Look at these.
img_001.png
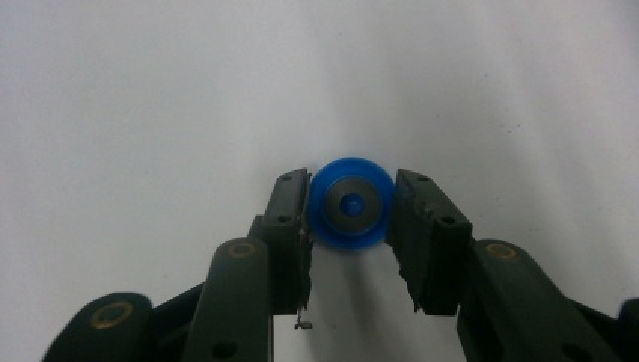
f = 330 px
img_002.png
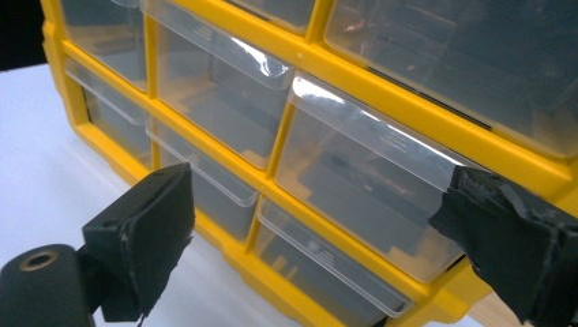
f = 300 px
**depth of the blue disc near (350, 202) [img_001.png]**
8.6 centimetres

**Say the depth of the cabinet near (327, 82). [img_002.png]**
14.4 centimetres

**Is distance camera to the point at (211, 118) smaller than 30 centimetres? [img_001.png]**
yes

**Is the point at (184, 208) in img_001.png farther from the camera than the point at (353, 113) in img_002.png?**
no

